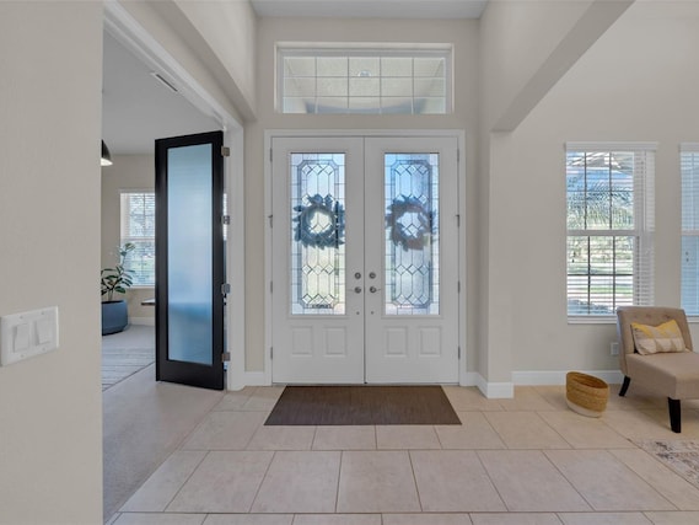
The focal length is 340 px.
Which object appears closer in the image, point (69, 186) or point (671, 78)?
point (69, 186)

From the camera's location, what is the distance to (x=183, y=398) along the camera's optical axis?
3129 millimetres

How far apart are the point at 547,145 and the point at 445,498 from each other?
3124 mm

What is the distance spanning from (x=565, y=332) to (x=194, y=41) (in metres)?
3.88

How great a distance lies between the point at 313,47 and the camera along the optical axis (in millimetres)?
3350

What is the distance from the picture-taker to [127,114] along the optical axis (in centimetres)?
457

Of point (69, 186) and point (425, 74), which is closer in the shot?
point (69, 186)

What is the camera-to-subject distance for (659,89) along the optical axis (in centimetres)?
323

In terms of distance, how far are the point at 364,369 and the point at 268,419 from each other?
3.30ft

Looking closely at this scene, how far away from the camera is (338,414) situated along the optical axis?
276cm

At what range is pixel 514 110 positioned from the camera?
2626 mm

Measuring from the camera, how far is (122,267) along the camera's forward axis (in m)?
6.17

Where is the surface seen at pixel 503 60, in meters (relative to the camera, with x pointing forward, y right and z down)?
(2.68, 1.22, -1.60)

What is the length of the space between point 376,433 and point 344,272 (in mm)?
1431

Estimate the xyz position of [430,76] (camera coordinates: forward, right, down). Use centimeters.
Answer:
(338, 81, -184)

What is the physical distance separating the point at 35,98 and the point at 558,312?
3.84 meters

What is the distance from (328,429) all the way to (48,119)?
2354mm

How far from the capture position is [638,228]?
10.8 feet

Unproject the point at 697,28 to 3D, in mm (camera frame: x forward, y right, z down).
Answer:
(3229, 3391, -2275)

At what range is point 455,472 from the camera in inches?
80.1

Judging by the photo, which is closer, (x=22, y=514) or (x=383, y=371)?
(x=22, y=514)
